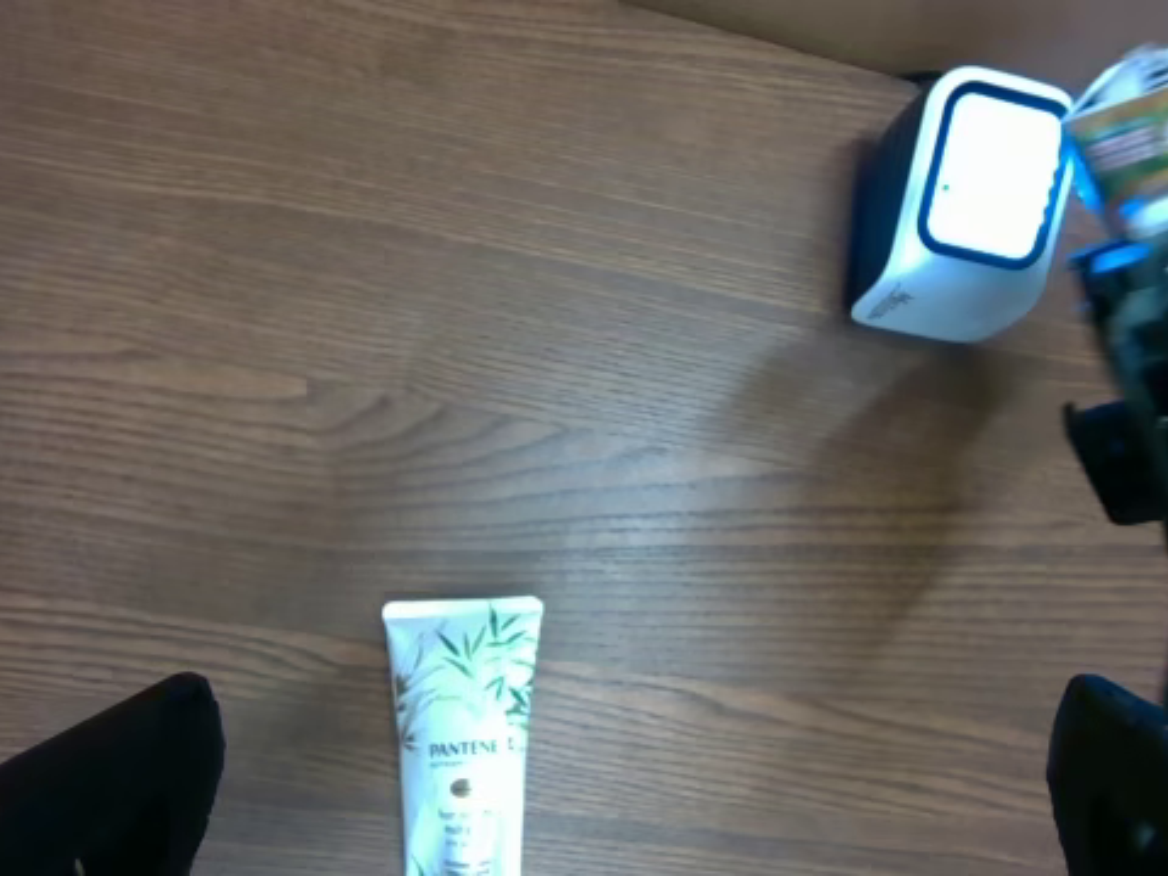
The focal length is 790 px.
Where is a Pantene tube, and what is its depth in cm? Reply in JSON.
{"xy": [458, 641], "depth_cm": 38.4}
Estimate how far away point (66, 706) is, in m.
0.356
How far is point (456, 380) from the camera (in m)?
0.411
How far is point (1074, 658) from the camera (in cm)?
45.7
